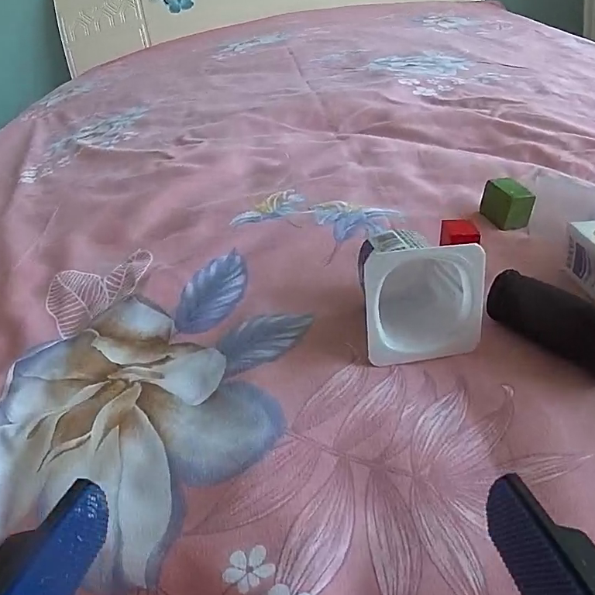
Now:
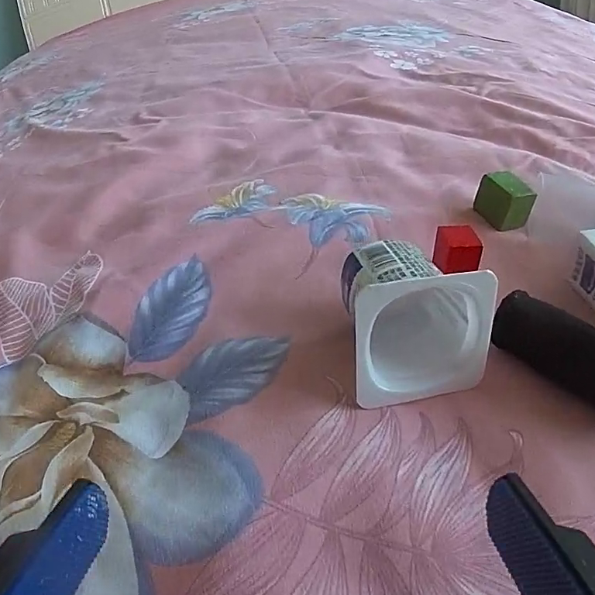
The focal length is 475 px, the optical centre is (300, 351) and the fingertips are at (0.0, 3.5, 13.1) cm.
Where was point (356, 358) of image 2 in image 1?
[366, 319]
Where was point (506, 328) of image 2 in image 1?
[499, 302]
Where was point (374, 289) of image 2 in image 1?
[378, 257]
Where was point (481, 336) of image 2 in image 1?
[475, 304]
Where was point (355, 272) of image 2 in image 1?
[368, 254]
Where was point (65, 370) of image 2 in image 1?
[117, 341]
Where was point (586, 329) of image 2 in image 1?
[569, 299]
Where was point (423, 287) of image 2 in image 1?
[420, 257]
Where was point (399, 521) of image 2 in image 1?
[401, 451]
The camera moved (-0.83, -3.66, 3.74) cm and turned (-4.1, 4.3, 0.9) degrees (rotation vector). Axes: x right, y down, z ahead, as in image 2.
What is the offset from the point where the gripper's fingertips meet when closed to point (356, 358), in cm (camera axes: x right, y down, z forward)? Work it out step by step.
Match in image 1: (366, 319)
Lens distortion: small
Corrected for the turn = (366, 319) rotated by (4.1, -4.3, -0.9) degrees = (330, 284)
Shift in y = 284 - 358 = -74 px
Pixels from centre = 284 - 351 = -67 px
Depth = (focal length * move down - pixels from centre * move ahead) / shift = (475 * (-3.66) - (-67) * 3.74) / (-74) = (-1738.5 - (-250.58)) / (-74) = -1487.92 / (-74) = 20.1 cm
Right of the camera = (x - centre x) * depth / focal length = (356 - 300) * 20.1 / 475 = 2.4 cm
Down from the camera = (y - centre y) * depth / focal length = (358 - 351) * 20.1 / 475 = 0.3 cm
From the fingertips = (right, down, depth) - fingertips = (2.4, 0.3, 20.1) - (0.0, 3.5, 13.1) = (2.4, -3.2, 7.0) cm
Between the fingers? no
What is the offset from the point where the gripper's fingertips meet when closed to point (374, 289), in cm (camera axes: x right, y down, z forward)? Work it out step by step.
Match in image 1: (378, 257)
Lens distortion: small
Corrected for the turn = (378, 257) rotated by (4.1, -4.3, -0.9) degrees = (341, 221)
Shift in y = 221 - 289 = -68 px
Pixels from centre = 221 - 351 = -130 px
Depth = (focal length * move down - pixels from centre * move ahead) / shift = (475 * (-3.66) - (-130) * 3.74) / (-68) = (-1738.5 - (-486.2)) / (-68) = -1252.3 / (-68) = 18.4 cm
Right of the camera = (x - centre x) * depth / focal length = (374 - 300) * 18.4 / 475 = 2.9 cm
Down from the camera = (y - centre y) * depth / focal length = (289 - 351) * 18.4 / 475 = -2.4 cm
From the fingertips = (right, down, depth) - fingertips = (2.9, -2.4, 18.4) - (0.0, 3.5, 13.1) = (2.9, -5.9, 5.3) cm
Between the fingers? no
